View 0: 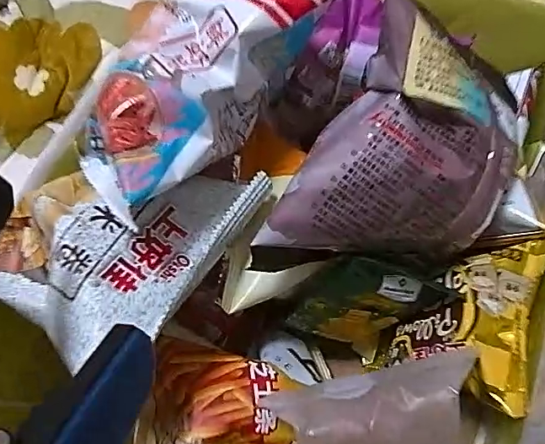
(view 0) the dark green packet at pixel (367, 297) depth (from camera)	0.21 meters
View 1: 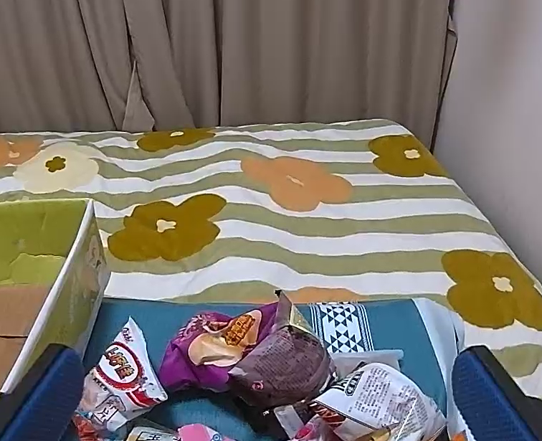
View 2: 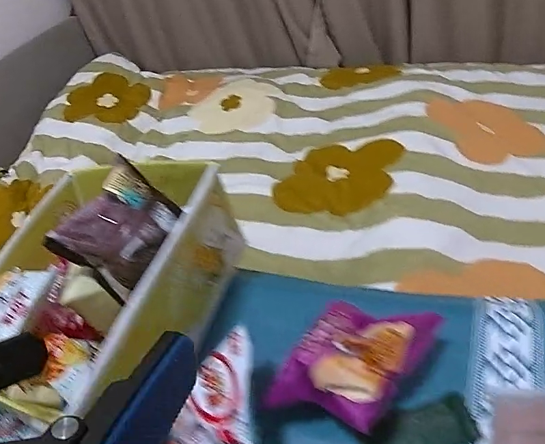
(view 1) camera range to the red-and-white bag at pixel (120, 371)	0.37 meters
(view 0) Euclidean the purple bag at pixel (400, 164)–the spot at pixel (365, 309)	0.08 meters
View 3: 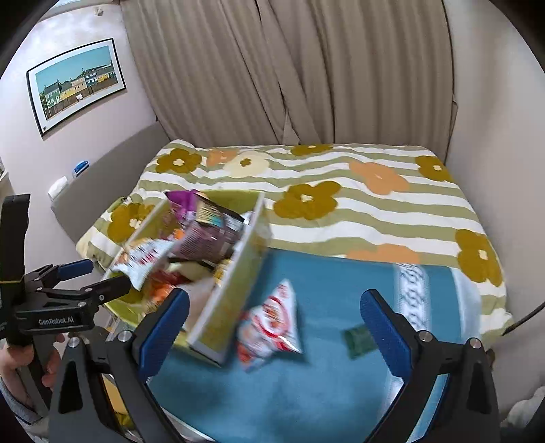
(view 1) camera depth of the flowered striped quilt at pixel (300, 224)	1.01 meters
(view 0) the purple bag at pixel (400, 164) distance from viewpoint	0.18 meters
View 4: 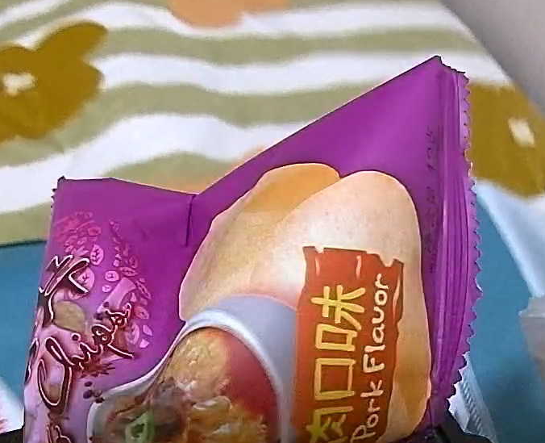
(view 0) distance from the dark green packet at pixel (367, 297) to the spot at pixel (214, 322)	0.07 meters
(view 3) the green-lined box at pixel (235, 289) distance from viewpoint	0.31 meters
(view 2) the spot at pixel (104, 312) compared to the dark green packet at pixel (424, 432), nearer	the dark green packet at pixel (424, 432)
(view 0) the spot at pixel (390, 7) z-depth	0.18 meters
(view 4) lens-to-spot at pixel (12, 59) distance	0.66 meters
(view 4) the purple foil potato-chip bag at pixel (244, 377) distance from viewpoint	0.07 meters
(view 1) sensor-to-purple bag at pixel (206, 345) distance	0.41 meters
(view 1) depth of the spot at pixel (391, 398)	0.34 meters
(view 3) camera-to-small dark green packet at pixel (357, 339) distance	0.28 meters
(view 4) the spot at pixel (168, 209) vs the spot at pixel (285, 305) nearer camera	the spot at pixel (285, 305)
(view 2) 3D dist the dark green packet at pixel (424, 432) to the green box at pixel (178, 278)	0.25 meters
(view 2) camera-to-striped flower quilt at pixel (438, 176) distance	0.76 meters
